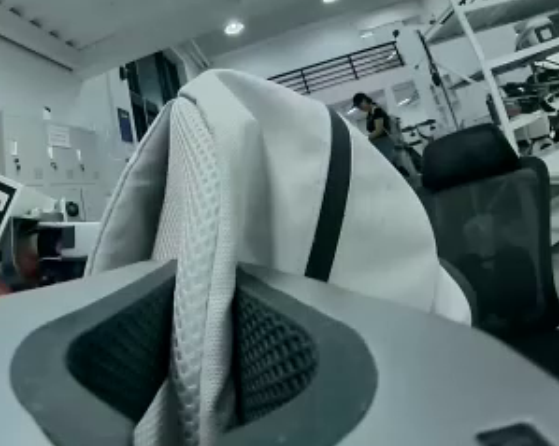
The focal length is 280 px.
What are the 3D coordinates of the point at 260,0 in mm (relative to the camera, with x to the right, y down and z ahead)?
(-67, -1935, 1995)

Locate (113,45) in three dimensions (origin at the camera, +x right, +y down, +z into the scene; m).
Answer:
(-1.616, -1.695, 2.059)

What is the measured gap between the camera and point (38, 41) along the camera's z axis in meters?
1.477

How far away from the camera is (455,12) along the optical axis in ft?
4.932

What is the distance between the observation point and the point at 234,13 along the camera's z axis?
6.808ft

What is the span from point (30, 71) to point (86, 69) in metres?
0.706

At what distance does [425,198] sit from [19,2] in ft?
9.555

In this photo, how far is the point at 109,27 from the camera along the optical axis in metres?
1.867

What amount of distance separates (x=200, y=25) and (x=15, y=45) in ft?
5.614

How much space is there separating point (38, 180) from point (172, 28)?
6.007 ft

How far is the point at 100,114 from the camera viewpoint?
259.0 cm

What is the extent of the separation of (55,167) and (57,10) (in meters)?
1.411

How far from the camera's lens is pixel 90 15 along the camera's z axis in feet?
5.250

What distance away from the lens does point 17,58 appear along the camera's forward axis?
1371 mm

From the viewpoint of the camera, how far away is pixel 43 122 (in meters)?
1.327

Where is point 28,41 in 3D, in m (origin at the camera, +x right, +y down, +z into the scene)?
(-2.047, -1.372, 1.381)

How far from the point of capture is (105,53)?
208.1cm
